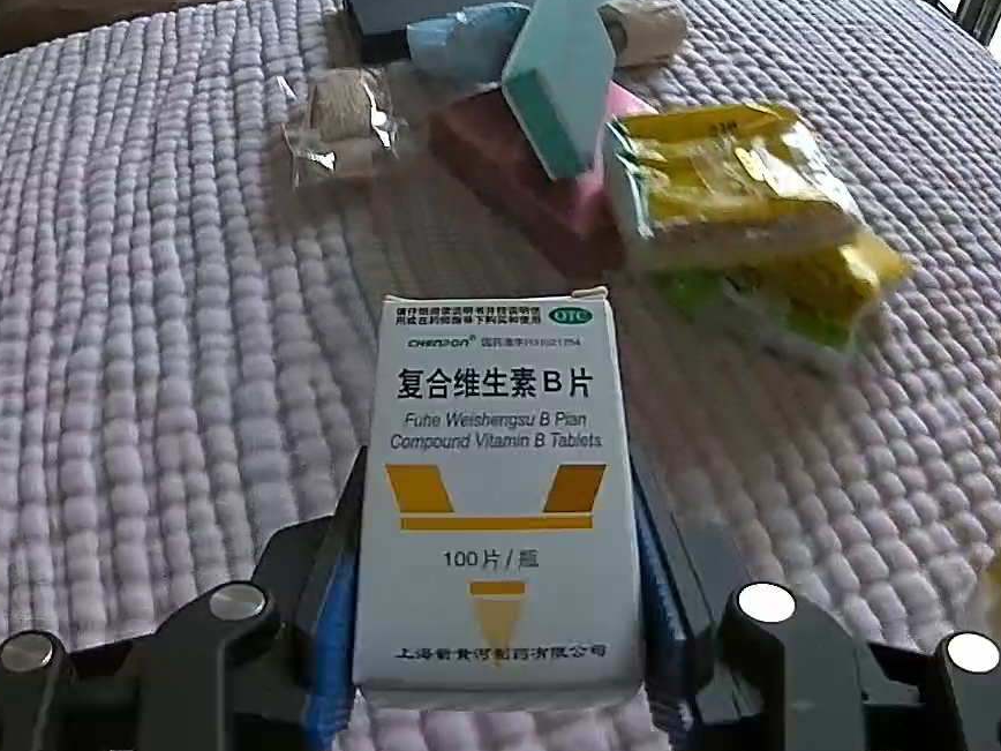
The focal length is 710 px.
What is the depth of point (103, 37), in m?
0.34
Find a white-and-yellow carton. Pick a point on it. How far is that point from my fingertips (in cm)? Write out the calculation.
Where the fingertips would meet: pixel (492, 491), depth ≈ 13.1 cm
White-and-yellow carton: pixel (498, 526), depth ≈ 9.0 cm
Ahead = object depth − fingertip depth = 9.0 − 13.1 = -4.1 cm
Right of the fingertips ≈ 0.1 cm
Down from the fingertips ≈ -0.6 cm
Straight-line distance = √(ahead² + right² + down²) = √((-4.1)² + 0.1² + (-0.6)²) = 4.1 cm
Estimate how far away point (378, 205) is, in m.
0.25
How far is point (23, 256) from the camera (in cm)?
22.8
